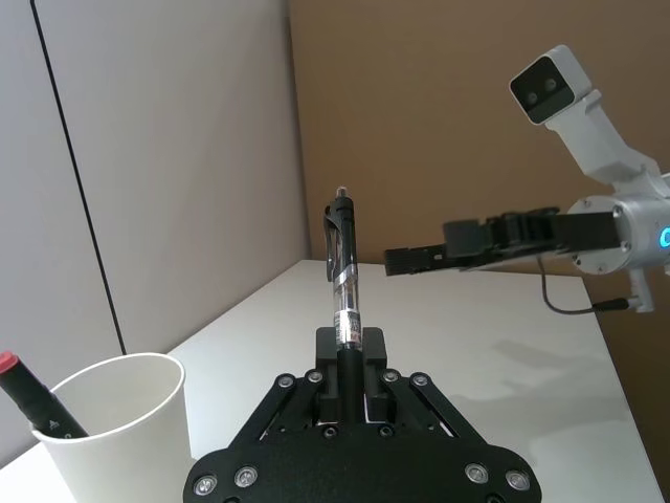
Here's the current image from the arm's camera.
(1) does the spot at pixel (59, 221) sit further than 0.24 m away from the lens
Format: JSON
Solution: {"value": true}
(2) does the pen at (344, 274) sit further than 0.42 m away from the lens
Format: JSON
Solution: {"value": false}
(3) does the spot at pixel (63, 351) sit further than 0.57 m away from the lens
Format: JSON
Solution: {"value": false}
(4) does the spot at pixel (581, 292) sit further than 0.44 m away from the lens
Format: JSON
Solution: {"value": true}
(5) does the spot at pixel (275, 101) sit further than 1 m away from the lens
Format: JSON
Solution: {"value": false}
(6) does the spot at pixel (527, 199) sit further than 1.6 m away from the lens
Format: JSON
Solution: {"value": false}
